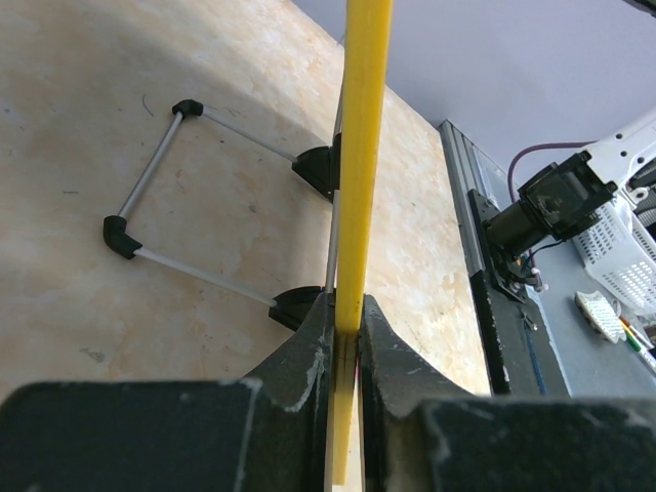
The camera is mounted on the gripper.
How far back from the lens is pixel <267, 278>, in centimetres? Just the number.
29.2
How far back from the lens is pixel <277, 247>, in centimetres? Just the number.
31.5
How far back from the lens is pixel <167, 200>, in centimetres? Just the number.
27.4
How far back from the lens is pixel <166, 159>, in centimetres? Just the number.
29.3
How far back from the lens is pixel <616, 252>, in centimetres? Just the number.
81.3
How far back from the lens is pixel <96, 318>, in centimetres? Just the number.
20.7
